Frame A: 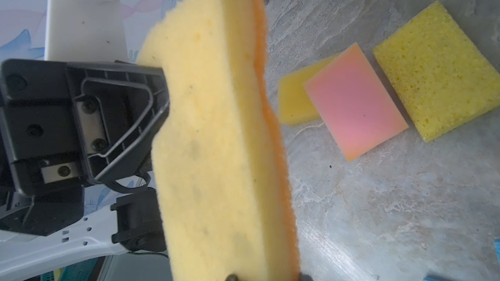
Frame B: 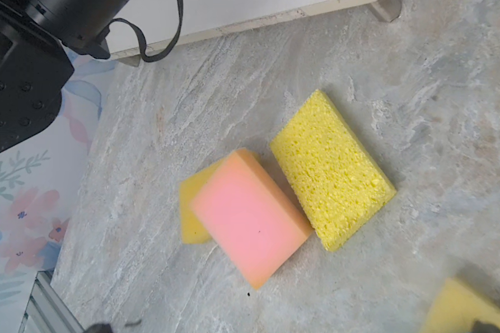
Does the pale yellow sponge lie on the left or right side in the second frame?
Right.
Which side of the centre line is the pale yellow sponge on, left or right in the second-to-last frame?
Right.
